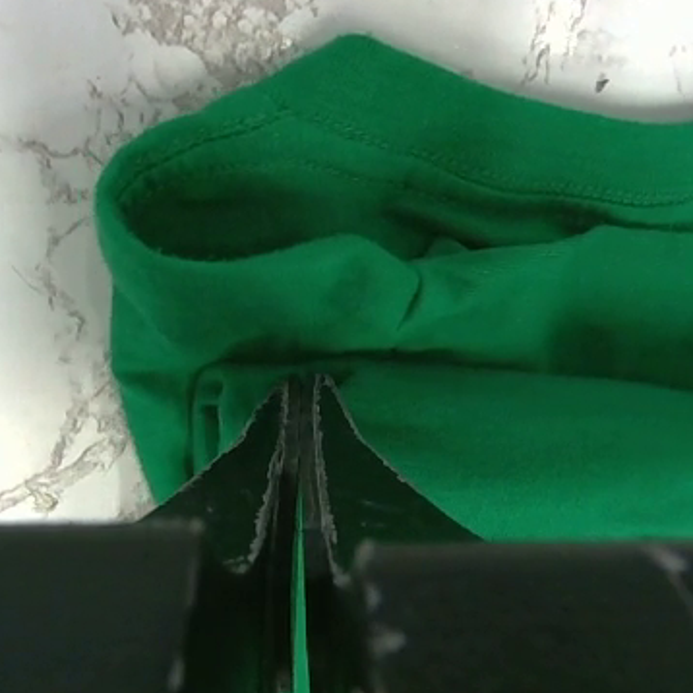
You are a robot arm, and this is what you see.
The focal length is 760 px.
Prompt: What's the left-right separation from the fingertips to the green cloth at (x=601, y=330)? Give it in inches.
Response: Right 2.6 in.

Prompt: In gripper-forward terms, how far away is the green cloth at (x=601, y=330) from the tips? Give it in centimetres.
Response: Around 2.2 cm.

